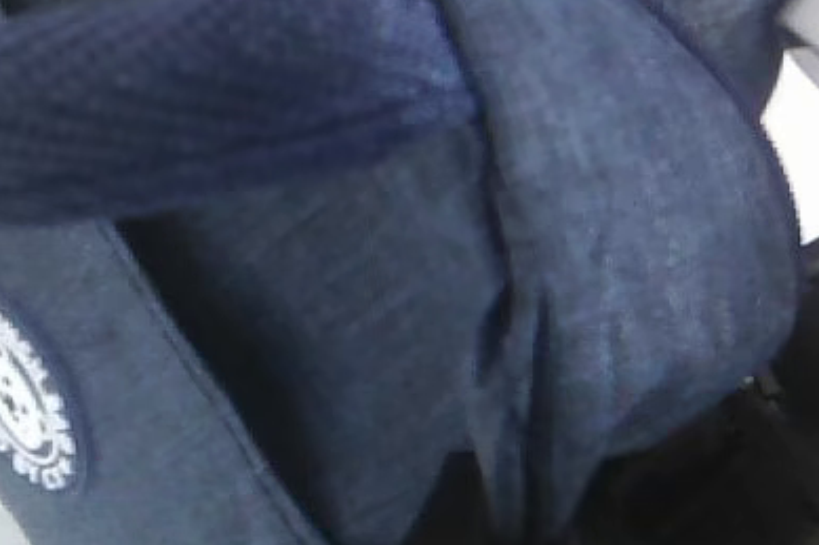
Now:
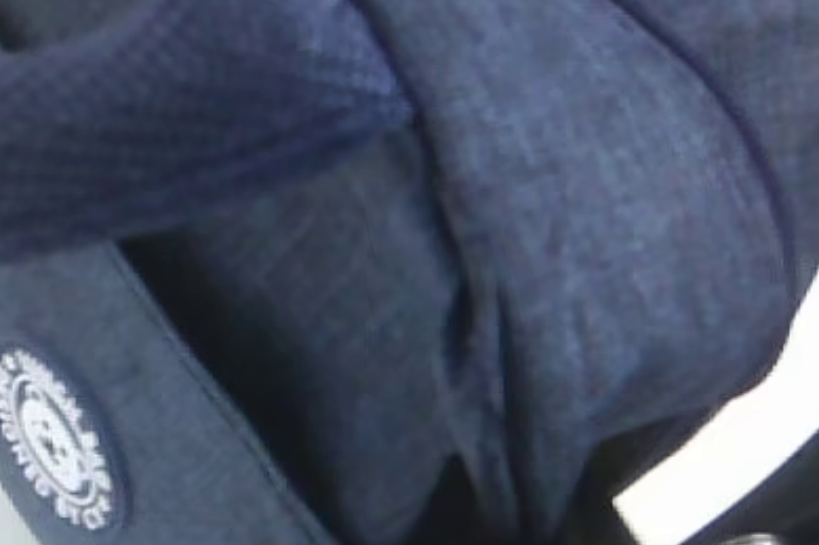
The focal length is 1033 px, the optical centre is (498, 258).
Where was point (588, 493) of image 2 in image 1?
on the gripper
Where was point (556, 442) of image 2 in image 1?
moved
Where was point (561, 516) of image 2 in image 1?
on the gripper
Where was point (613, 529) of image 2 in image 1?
on the gripper
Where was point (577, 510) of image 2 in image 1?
on the gripper
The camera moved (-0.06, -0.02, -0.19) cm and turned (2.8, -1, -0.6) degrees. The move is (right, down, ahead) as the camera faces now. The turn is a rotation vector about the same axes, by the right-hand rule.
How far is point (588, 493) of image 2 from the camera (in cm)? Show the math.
In image 1: it moves with the camera, so can't triangulate
Depth by eye: about 10.6 cm
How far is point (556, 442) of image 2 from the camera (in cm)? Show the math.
In image 1: it moved, so can't triangulate
Depth by eye: about 9.8 cm
